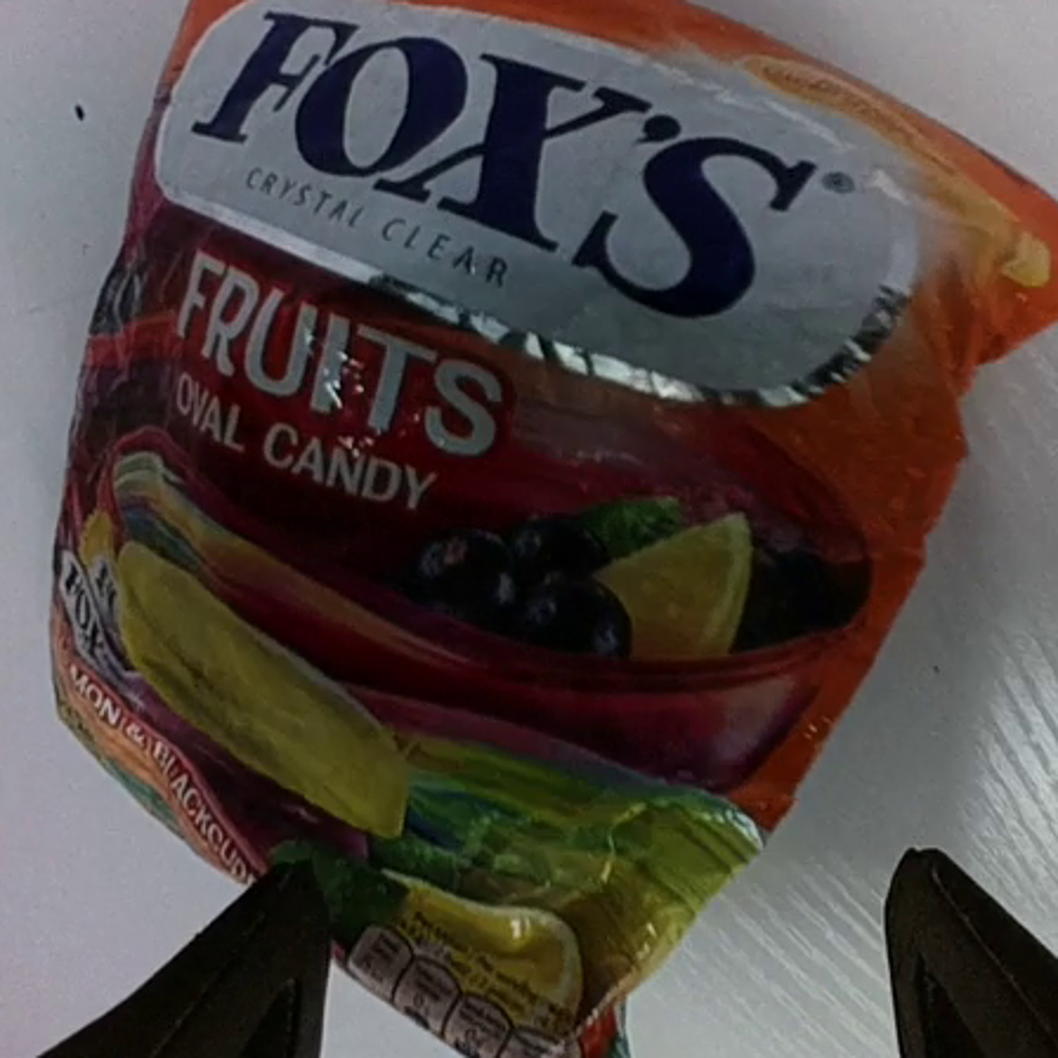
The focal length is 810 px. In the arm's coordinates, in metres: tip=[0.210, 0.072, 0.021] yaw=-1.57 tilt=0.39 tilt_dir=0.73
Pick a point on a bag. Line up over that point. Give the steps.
Bag: at (549, 319)
Going straight down, the gripper lands at: (603, 911)
Error right in the picture ≈ -0.001 m
Error up in the picture ≈ 0.071 m
Picture right, in the arm's axes = (cos(yaw), sin(yaw)) = (cos(-1.57), sin(-1.57)) = (0.001, -1.000)
Picture up, in the arm's axes = (-sin(yaw), cos(yaw)) = (1.000, 0.001)
Move = error right * picture right + error up * picture up = -0.001 * (0.001, -1.000) + 0.071 * (1.000, 0.001) = (0.071, 0.001) m
New position = tip + move = (0.210, 0.072) + (0.071, 0.001) = (0.281, 0.073) m
Length of the move = sqrt(0.071^2 + 0.001^2) = 0.071 m
Lined up before moving (within 0.02 m)? 0.071 >= 0.02, so no
